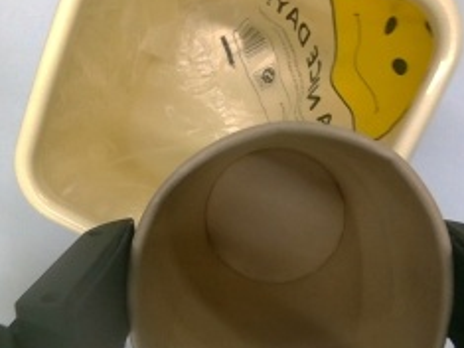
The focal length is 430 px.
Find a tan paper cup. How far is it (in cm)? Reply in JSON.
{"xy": [289, 285], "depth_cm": 16.1}
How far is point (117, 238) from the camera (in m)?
0.085
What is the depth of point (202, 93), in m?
0.315
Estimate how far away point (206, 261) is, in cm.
14.6
